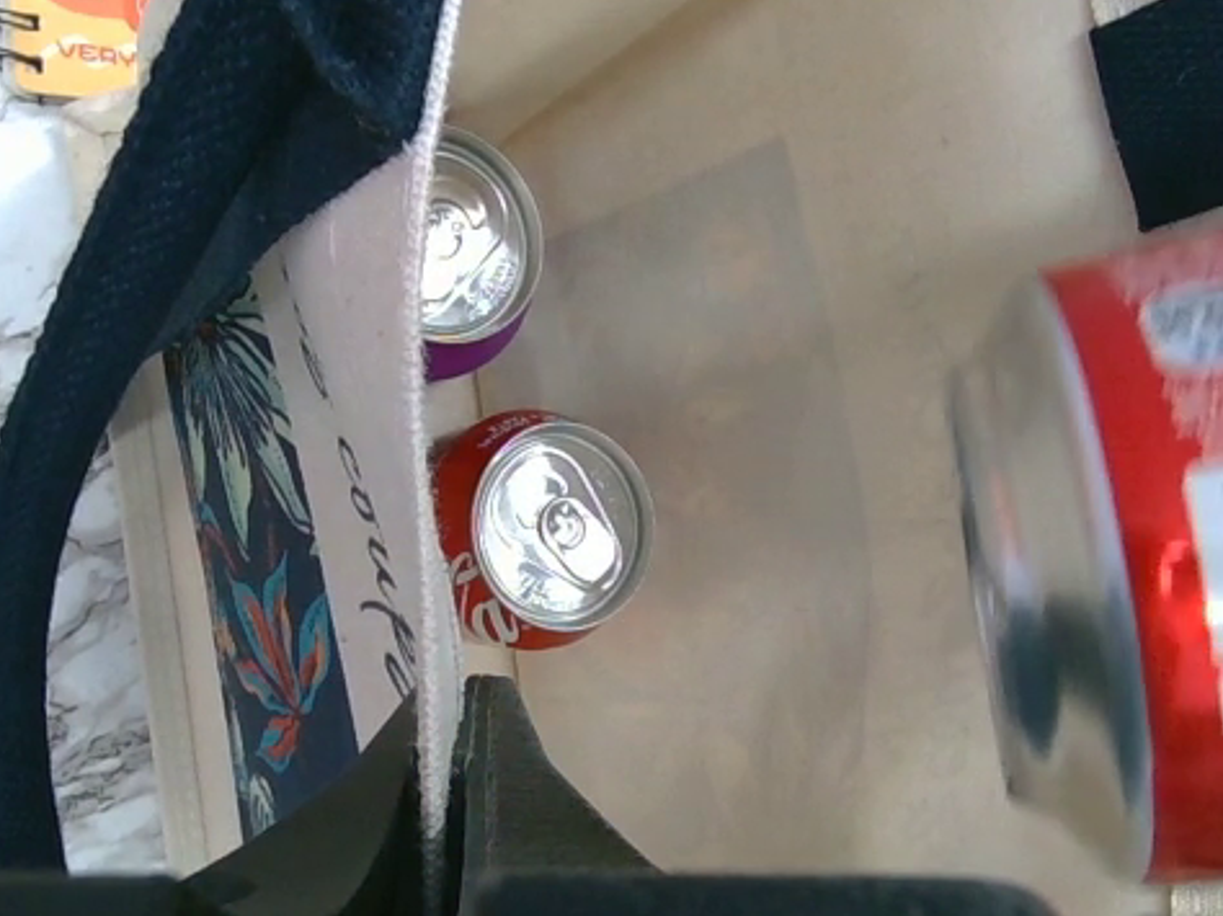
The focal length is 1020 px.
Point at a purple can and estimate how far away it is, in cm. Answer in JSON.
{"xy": [476, 238], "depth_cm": 25.3}
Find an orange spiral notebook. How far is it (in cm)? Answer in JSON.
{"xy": [89, 3], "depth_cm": 30.9}
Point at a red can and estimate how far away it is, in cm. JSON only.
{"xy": [550, 532], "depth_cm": 26.0}
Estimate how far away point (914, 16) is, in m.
0.209
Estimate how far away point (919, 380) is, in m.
0.236
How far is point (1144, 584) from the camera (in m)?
0.080
